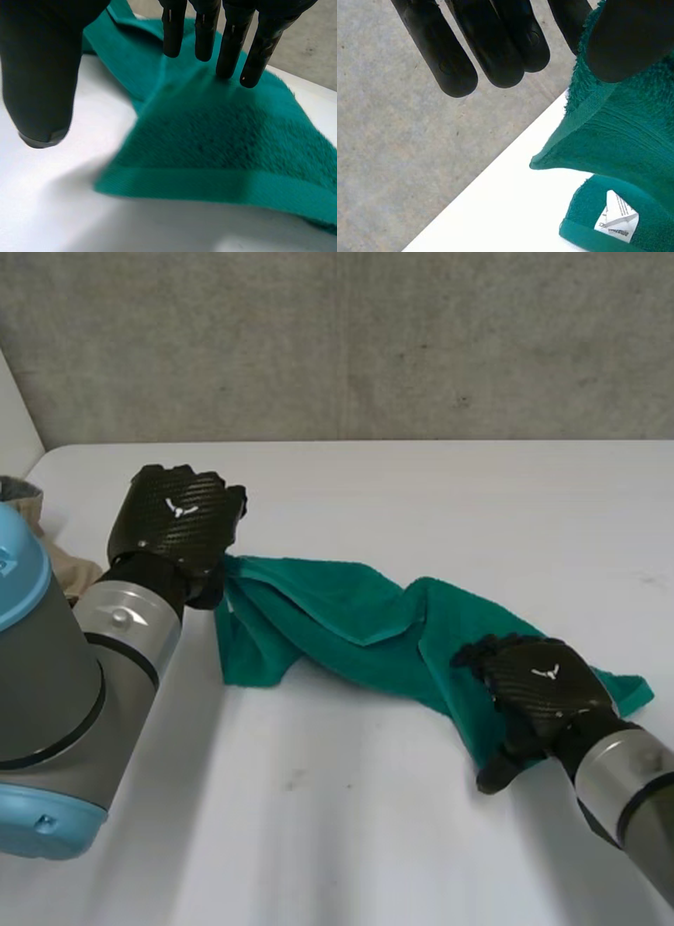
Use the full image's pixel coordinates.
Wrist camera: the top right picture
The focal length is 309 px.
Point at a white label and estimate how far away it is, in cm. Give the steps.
Position in the image: (617, 216)
Endpoints: (611, 235), (625, 201)
Size in the image = sqrt((625 - 611)^2 + (235 - 201)^2) = 37 px
Actual size: about 3.5 cm
Depth = focal length * actual size / size in the image = 309 * 3.5 / 37 = 29.2 cm
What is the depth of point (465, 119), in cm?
66.2
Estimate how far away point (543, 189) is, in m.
0.44
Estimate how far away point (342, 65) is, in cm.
58.2
